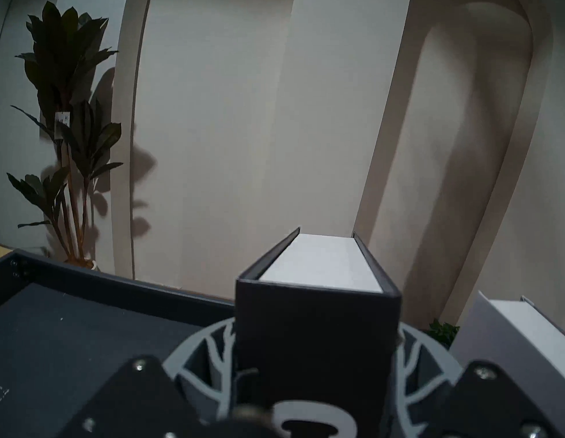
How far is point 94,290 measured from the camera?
405 millimetres

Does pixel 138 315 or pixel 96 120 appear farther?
pixel 96 120

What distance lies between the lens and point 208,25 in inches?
54.06

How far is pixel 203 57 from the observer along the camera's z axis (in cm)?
142.4

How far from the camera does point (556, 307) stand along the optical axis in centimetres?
140.6

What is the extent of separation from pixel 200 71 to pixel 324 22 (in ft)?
2.199

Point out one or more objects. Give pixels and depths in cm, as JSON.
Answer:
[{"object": "grey book", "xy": [538, 375], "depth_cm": 11.3}]

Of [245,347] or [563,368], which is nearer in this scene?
[245,347]

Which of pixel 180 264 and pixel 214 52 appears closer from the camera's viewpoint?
pixel 214 52

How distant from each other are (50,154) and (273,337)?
191.6 centimetres

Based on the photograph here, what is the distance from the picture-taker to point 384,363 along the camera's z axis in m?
0.073

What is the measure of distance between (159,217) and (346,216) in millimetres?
1103

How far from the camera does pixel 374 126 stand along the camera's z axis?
1.257 meters

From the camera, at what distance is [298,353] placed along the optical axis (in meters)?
0.077

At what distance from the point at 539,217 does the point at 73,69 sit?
2446mm

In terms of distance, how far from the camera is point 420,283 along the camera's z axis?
5.480ft

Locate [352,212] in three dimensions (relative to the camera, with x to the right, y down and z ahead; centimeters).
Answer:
(34.8, -3.6, 138.4)

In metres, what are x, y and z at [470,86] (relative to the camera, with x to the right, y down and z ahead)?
(0.978, -0.718, 1.318)
